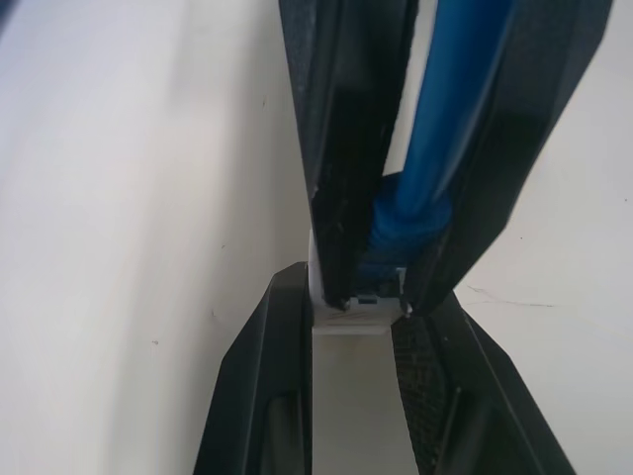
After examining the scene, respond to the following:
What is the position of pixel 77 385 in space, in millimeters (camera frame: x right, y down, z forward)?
(-69, 42, 112)

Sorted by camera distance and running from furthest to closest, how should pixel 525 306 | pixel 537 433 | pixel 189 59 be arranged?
pixel 189 59, pixel 525 306, pixel 537 433

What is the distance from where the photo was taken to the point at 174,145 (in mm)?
131

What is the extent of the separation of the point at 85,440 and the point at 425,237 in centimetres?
11.0

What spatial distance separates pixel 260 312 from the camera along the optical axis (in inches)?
2.80

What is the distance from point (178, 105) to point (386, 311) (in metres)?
0.104

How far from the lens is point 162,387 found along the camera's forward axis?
4.37 inches

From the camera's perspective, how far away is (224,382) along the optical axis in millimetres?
61

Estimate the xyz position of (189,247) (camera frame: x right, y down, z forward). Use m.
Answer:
(-0.040, 0.003, 0.122)

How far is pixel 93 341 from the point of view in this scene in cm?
11.5

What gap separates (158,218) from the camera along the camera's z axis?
0.408ft

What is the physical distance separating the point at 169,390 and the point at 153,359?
10mm

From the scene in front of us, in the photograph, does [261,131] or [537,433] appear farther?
[261,131]

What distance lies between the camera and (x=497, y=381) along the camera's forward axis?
0.201 ft

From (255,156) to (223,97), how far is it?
0.027 metres

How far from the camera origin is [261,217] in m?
0.124

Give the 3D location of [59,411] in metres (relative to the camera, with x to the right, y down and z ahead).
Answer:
(-0.073, 0.049, 0.110)

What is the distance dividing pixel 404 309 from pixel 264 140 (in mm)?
85

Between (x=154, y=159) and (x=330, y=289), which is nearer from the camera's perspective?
(x=330, y=289)

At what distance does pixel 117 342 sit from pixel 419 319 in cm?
9.1

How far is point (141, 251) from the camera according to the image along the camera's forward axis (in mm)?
121

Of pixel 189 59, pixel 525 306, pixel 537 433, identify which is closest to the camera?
pixel 537 433

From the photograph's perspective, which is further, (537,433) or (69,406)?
(69,406)
